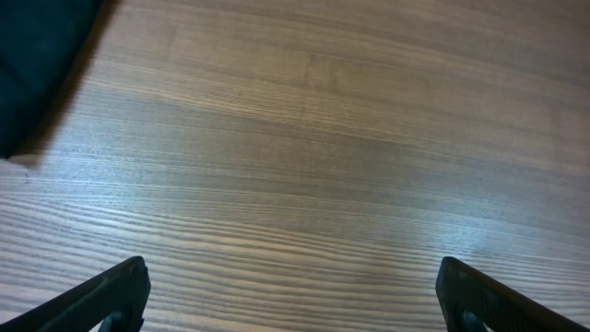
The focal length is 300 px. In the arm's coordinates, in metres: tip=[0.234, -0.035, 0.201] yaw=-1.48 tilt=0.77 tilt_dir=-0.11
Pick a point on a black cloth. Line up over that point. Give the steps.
Black cloth: at (46, 26)
Where the gripper would land: (253, 262)
Error right in the image ≈ -0.211 m
Error up in the image ≈ 0.217 m
Image right, in the arm's axes = (cos(yaw), sin(yaw)) = (cos(-1.48), sin(-1.48)) = (0.091, -0.996)
Image up, in the arm's axes = (-sin(yaw), cos(yaw)) = (0.996, 0.091)
Move = error right · image right + error up · image up = -0.211 · (0.091, -0.996) + 0.217 · (0.996, 0.091) = (0.197, 0.230) m
Target = tip + move = (0.234, -0.035) + (0.197, 0.230) = (0.431, 0.195) m
Distance to move = √(0.197² + 0.230²) = 0.303 m
Lined up already (within 0.02 m)? 0.303 ≥ 0.02, so no
